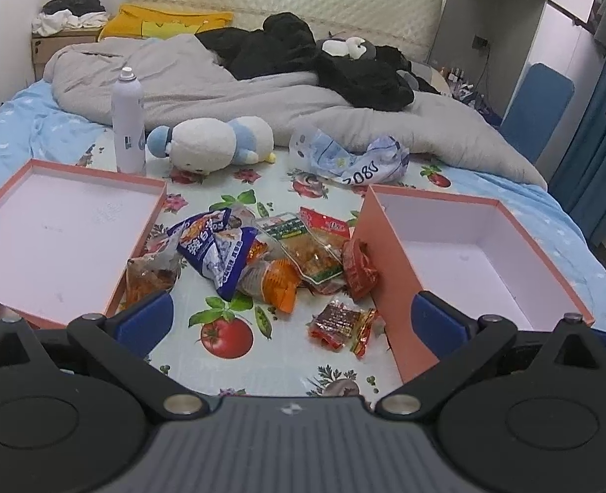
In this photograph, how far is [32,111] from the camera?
2.607 feet

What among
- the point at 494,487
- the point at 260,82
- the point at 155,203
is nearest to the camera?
the point at 494,487

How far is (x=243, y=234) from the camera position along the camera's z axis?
53.5 centimetres

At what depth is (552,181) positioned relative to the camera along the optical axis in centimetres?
229.3

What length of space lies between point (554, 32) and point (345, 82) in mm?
1602

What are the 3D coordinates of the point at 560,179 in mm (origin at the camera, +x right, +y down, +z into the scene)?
(1925, -440, 2234)

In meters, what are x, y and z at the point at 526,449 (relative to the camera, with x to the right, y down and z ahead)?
(0.037, 0.035, 0.046)

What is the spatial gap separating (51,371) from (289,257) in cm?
48.4

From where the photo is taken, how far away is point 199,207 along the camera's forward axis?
0.665m

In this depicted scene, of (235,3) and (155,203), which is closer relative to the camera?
(155,203)

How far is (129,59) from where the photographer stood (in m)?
1.023

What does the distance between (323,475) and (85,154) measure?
84.9 centimetres

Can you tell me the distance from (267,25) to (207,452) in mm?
1578

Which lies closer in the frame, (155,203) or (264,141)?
(155,203)

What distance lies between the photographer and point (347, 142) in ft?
3.009

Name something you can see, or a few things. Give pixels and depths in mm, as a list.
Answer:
- shallow pink lid (46,238): 504 mm
- white spray can (127,123): 569 mm
- deep pink box (472,254): 727 mm
- blue-and-white bag (220,246): 538 mm
- plush penguin (214,141): 676 mm
- grey duvet (244,94): 888 mm

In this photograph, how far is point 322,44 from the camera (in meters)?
1.625

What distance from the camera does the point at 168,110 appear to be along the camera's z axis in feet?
2.604
